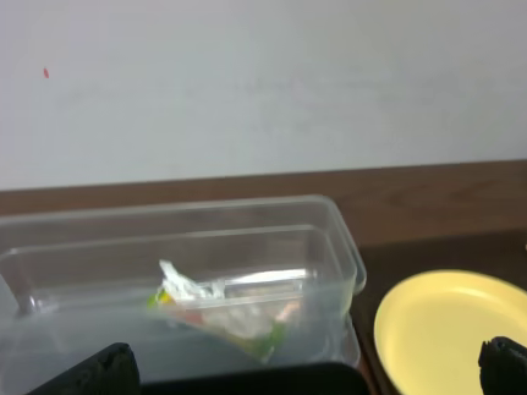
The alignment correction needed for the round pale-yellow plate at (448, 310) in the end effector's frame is 14.3 cm right and 18.4 cm down.
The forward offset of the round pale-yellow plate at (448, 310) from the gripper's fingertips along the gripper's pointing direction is 24.9 cm.
